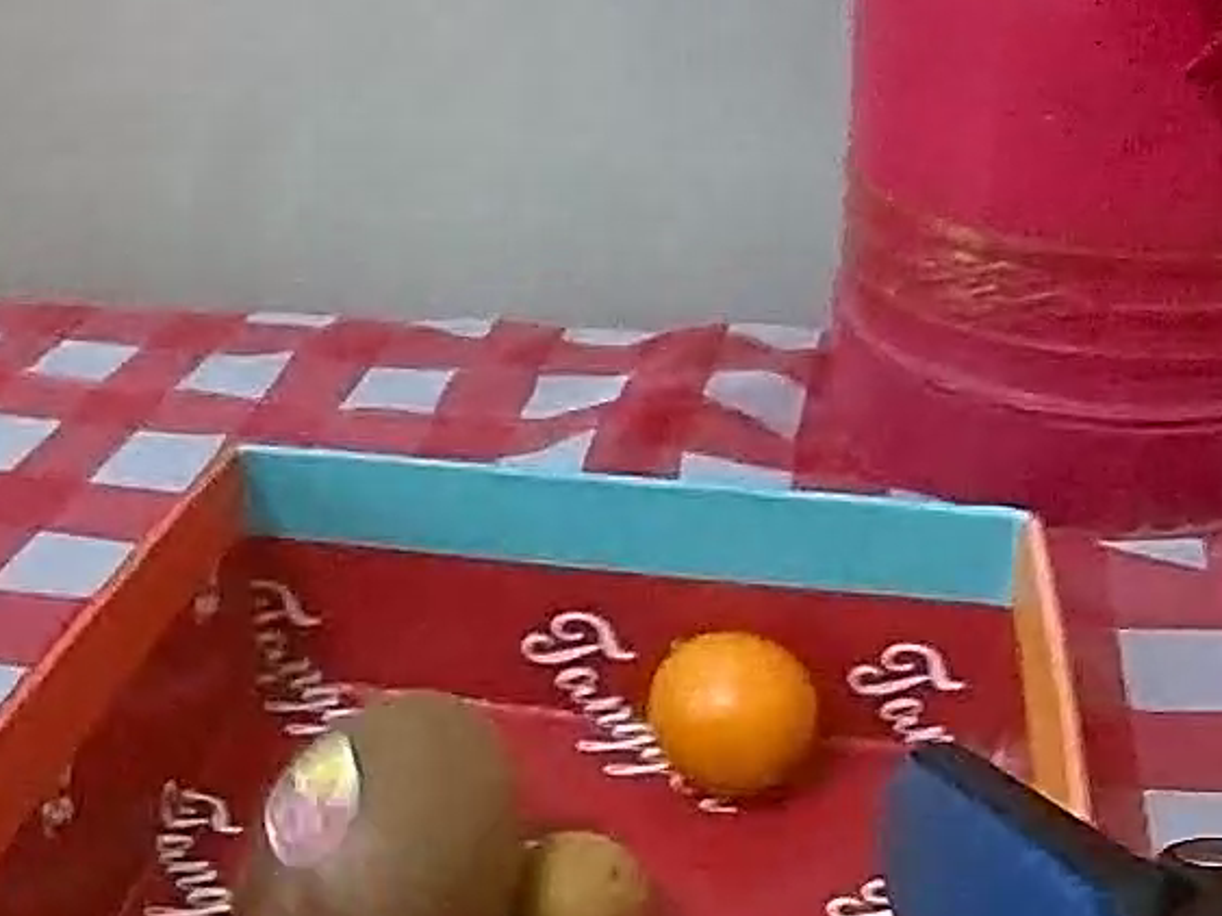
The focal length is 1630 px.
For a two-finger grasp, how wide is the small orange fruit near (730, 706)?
Approximately 3.2 centimeters.
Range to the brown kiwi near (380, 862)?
I'd say 24.7 centimeters.
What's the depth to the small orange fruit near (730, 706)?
Around 30.1 centimeters.
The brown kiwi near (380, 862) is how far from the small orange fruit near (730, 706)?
Best guess: 8.7 centimeters.
